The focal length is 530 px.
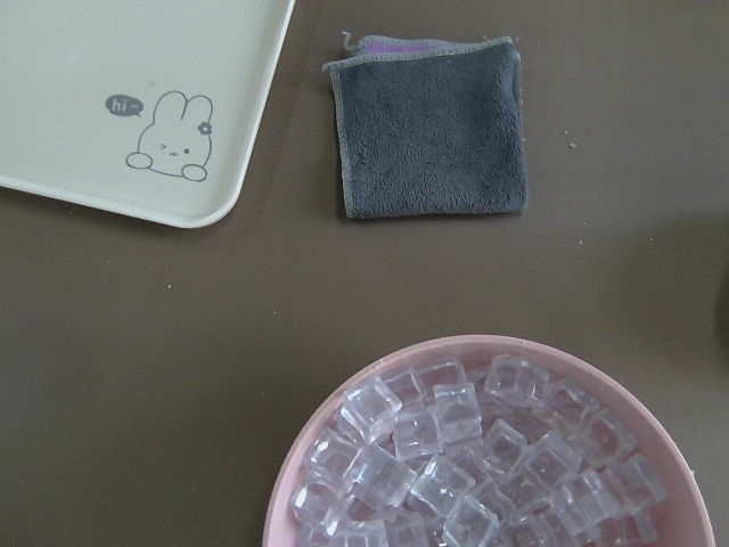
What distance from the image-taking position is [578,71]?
14.60 inches

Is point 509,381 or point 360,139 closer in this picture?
point 509,381

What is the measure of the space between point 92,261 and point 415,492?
26.3 cm

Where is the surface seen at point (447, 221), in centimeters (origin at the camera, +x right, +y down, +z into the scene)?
(5.5, -3.4, 35.8)

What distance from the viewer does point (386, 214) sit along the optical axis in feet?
1.152

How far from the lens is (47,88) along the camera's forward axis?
0.386 metres

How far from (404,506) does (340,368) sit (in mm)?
100

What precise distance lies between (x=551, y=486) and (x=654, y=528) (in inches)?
1.88

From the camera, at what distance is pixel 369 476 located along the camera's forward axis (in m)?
0.267

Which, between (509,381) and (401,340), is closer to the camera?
(509,381)

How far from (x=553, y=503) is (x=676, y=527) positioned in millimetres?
55

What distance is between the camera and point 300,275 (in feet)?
1.169

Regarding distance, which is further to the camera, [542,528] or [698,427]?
[698,427]

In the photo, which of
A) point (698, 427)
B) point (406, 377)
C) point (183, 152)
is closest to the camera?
point (406, 377)

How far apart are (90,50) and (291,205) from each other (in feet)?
0.639

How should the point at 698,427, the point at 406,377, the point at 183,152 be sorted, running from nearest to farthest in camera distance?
the point at 406,377
the point at 698,427
the point at 183,152

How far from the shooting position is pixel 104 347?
1.162 ft

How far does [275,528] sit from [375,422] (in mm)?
68

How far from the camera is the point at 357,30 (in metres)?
0.384

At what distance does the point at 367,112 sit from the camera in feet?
1.190

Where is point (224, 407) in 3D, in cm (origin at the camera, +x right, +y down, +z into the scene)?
(-9.2, 8.9, 34.4)

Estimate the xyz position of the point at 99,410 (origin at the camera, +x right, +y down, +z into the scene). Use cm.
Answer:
(-17.6, 9.2, 34.7)

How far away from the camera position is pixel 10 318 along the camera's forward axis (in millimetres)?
360
